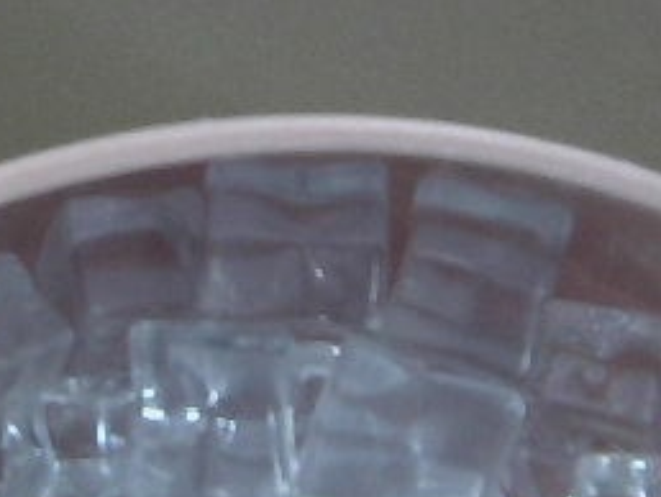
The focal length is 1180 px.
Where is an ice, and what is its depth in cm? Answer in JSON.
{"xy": [293, 229], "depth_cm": 15.9}
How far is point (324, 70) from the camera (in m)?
0.21
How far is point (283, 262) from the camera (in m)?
0.16
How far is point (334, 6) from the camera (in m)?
0.21
